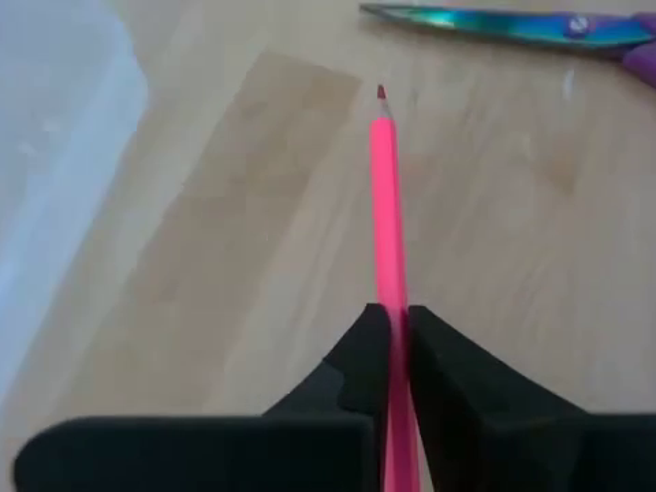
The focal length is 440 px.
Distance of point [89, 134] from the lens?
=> 7.4 inches.
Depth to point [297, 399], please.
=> 2.5 inches.
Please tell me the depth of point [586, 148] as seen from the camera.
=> 6.3 inches.
